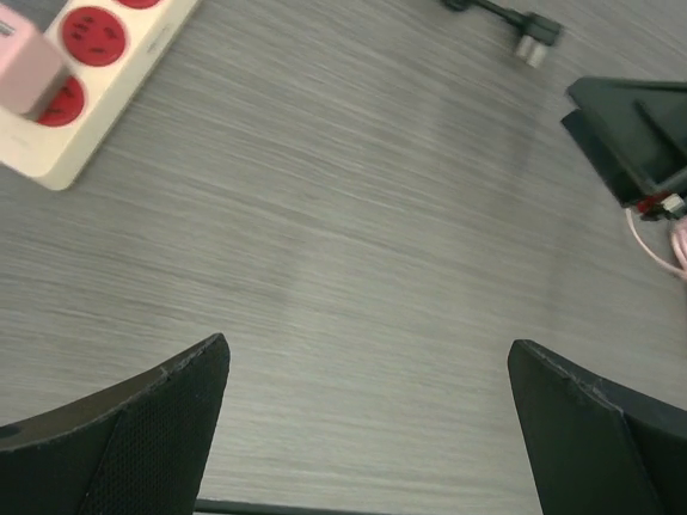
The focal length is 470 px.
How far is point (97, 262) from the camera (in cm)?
31.8
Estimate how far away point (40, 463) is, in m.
0.063
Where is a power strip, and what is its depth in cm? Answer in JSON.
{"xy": [112, 41], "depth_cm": 28.4}
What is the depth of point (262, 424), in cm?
36.9
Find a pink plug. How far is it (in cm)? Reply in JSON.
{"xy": [32, 68], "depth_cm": 24.5}
